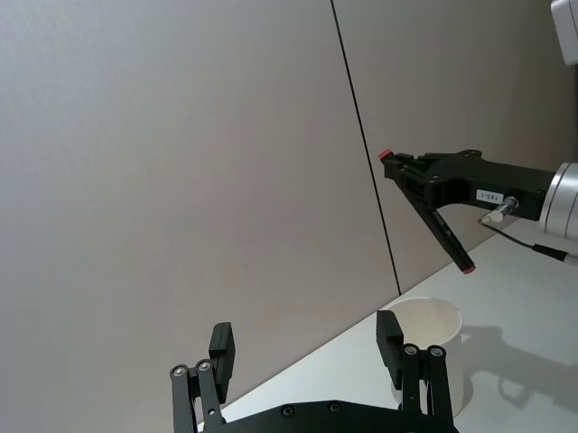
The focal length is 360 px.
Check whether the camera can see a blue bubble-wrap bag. No.
